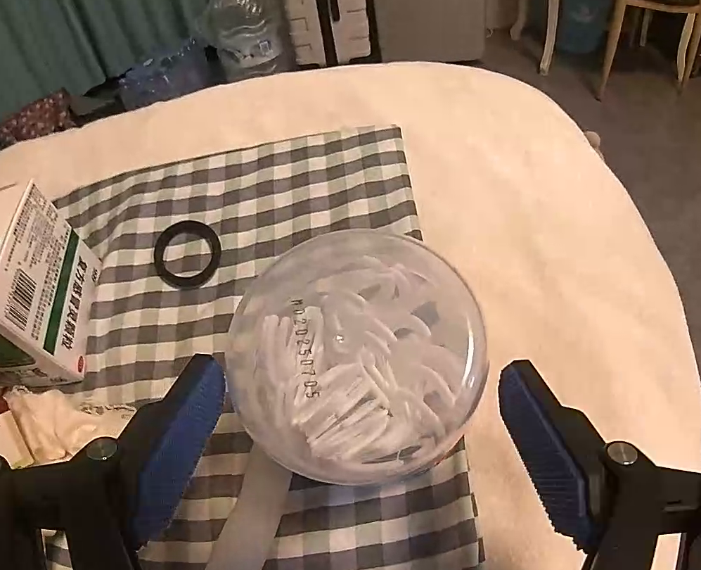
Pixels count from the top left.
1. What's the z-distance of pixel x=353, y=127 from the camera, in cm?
Around 25.1cm.
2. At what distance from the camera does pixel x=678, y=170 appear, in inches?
Roughly 39.5in from the viewpoint.
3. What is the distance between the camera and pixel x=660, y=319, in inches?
6.5in, roughly.
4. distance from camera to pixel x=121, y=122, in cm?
Looks like 31.4cm.
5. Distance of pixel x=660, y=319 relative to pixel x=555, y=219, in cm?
7.3cm
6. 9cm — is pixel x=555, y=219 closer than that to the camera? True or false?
false
